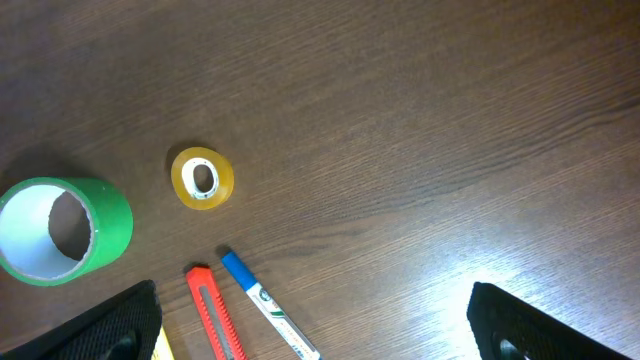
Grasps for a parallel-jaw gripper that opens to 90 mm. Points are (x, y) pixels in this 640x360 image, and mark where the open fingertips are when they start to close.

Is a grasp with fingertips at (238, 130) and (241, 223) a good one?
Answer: No

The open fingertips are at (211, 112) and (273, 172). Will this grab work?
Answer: No

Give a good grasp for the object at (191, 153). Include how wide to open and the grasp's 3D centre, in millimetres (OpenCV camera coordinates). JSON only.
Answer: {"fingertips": [[205, 137], [206, 219]], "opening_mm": 77, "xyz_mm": [-106, -1, 307]}

